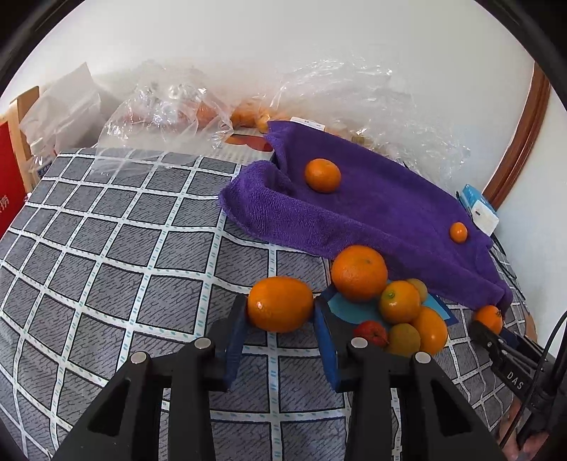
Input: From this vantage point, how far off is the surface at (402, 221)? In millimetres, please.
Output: It's roughly 233 millimetres from the lens.
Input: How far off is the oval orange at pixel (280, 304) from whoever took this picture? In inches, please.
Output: Looks like 4.1 inches.
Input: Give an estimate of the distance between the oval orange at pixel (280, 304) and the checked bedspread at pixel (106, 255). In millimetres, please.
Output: About 125 millimetres, straight-line.
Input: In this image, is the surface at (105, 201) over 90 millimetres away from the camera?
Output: yes
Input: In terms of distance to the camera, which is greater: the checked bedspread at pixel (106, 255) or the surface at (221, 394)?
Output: The checked bedspread at pixel (106, 255) is deeper.
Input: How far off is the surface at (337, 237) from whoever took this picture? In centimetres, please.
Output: The depth is 15.3 centimetres.
